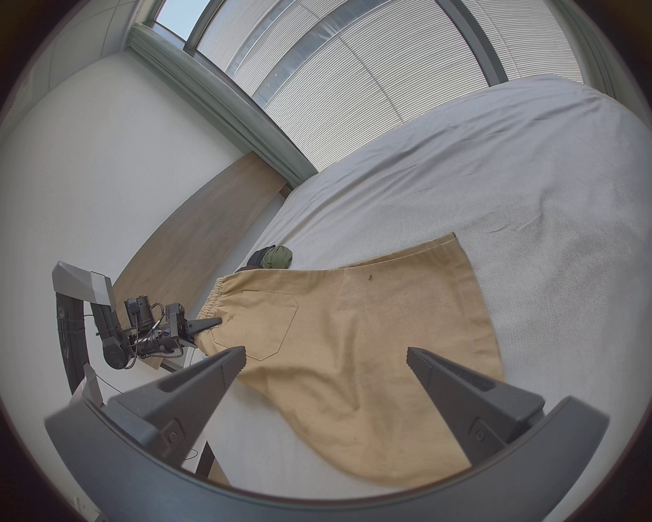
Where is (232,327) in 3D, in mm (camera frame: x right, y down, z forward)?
(-173, 123, 293)

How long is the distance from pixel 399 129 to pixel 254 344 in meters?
1.058

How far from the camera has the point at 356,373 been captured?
176mm

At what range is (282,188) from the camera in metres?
1.352

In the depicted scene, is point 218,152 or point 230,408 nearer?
point 230,408

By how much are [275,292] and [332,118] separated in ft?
3.968

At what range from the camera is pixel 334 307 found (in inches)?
10.24

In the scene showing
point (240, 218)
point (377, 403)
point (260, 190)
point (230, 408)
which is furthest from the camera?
point (260, 190)

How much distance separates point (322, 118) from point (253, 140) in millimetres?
524

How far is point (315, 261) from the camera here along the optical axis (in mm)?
420

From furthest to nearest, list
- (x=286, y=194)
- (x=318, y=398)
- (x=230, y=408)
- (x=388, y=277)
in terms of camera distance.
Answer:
(x=286, y=194), (x=230, y=408), (x=388, y=277), (x=318, y=398)

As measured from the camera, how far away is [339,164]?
95.4cm

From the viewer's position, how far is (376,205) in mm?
389

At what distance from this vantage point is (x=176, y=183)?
82.5cm

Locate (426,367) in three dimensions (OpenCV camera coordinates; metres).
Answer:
(0.048, 0.050, 0.069)

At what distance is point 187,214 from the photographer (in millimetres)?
816

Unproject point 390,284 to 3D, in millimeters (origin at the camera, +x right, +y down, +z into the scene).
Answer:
(88, 31, 229)

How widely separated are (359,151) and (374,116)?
0.319 metres

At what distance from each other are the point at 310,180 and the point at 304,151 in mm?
295

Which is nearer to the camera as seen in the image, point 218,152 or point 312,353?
point 312,353

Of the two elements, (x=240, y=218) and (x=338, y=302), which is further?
(x=240, y=218)

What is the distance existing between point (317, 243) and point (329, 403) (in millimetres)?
371

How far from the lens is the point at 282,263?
499 mm
